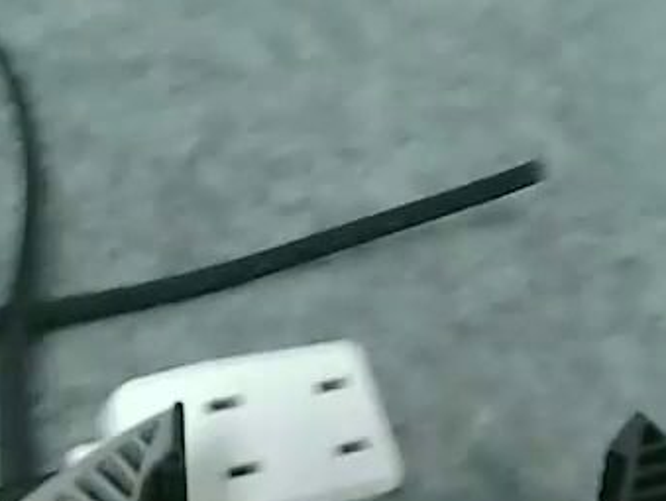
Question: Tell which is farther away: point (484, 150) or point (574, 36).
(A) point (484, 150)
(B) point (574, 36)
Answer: B

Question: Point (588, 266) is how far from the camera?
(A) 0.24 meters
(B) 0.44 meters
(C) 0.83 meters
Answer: A

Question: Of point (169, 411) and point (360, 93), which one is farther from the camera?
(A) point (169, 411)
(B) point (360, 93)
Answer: B

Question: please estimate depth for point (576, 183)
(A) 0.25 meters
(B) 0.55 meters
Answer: A

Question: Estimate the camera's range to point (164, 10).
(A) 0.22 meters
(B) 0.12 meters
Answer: A

